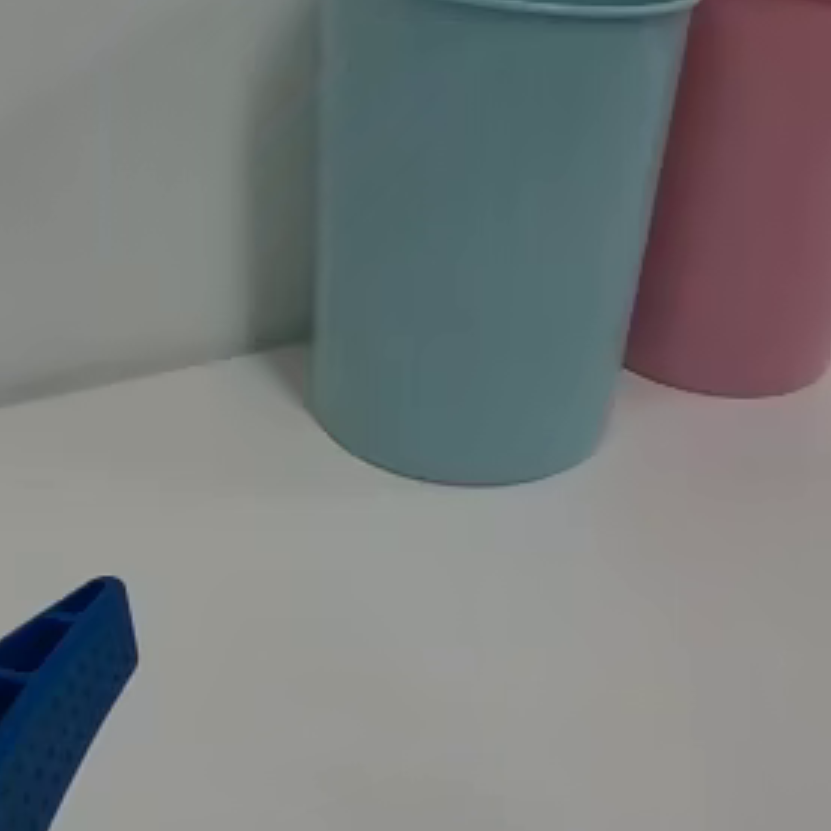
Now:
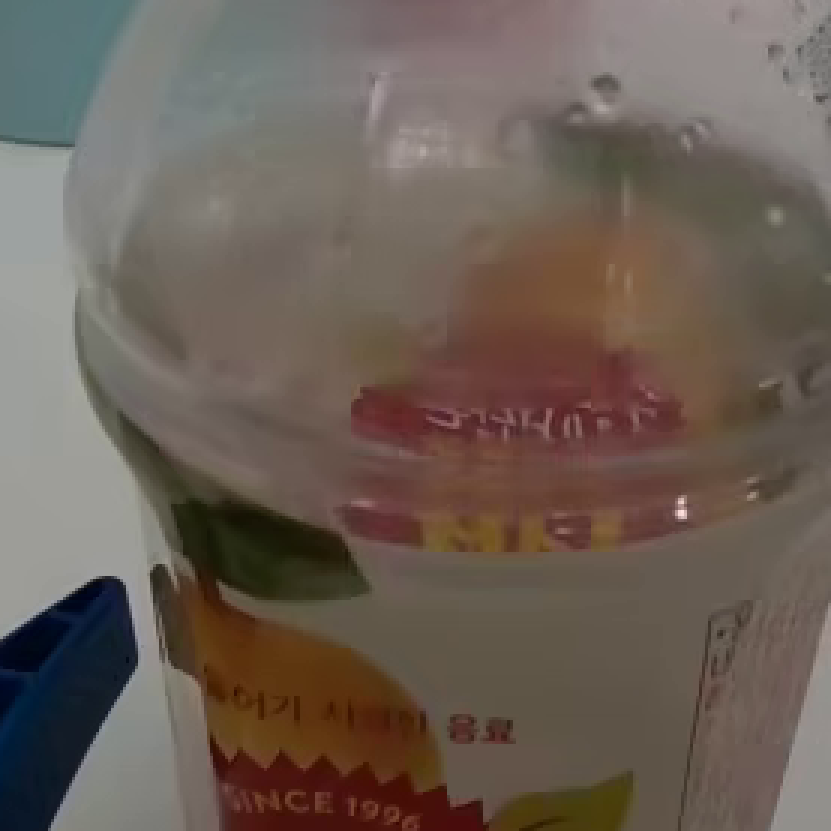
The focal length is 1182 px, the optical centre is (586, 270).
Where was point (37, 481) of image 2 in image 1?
out of view
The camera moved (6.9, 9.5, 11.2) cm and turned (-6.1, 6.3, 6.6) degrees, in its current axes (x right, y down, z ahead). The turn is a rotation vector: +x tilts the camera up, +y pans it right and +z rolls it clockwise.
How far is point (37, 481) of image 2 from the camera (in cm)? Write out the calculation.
In image 1: out of view, so can't triangulate
Depth ~ 27.1 cm
